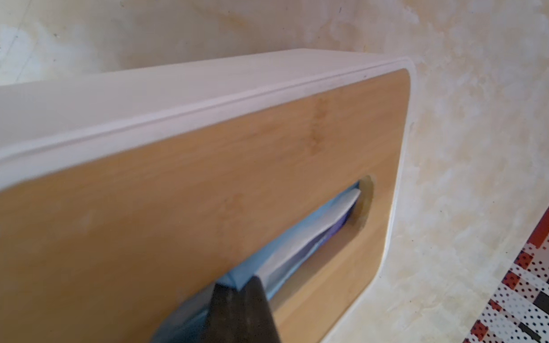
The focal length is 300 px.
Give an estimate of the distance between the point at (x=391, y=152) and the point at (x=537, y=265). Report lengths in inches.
Approx. 17.0 inches
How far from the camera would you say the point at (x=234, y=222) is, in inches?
Approx. 3.3 inches
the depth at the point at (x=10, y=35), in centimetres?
Approx. 11.1 centimetres
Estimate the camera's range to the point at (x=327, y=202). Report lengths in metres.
Approx. 0.131 metres
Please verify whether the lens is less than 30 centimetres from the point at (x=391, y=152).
Yes
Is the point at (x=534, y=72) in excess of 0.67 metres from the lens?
No
